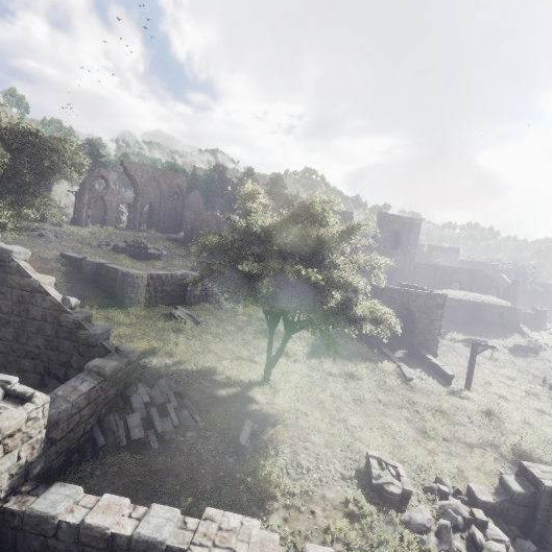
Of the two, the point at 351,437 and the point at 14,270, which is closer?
the point at 14,270

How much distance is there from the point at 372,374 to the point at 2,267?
18.5 meters

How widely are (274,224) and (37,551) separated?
478 inches

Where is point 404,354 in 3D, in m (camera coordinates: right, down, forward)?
(10.37, 6.25, 26.64)

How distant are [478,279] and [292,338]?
35453 mm

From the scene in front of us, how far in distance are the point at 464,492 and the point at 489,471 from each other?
3.20m

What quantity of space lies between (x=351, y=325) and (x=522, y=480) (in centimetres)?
796

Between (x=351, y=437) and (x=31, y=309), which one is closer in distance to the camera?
(x=31, y=309)

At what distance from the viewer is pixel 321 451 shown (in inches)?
504

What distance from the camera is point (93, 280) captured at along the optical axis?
982 inches

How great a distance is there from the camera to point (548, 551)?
10.6m

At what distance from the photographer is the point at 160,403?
12.8 meters

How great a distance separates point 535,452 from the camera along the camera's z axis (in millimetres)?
15177

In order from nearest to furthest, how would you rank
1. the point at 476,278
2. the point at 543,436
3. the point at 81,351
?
the point at 81,351 < the point at 543,436 < the point at 476,278

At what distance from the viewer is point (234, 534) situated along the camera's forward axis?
7.33 metres

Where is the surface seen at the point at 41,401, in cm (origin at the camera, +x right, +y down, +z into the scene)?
(-529, 282, 795)

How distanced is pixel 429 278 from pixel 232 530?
4514 centimetres

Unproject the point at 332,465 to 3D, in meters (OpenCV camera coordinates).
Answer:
(2.05, 6.76, 12.15)

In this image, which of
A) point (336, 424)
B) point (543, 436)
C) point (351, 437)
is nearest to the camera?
point (351, 437)

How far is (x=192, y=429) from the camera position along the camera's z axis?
1250 centimetres

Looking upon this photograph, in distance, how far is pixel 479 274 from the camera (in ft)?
150

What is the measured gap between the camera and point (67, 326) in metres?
12.2

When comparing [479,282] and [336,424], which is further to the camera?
[479,282]
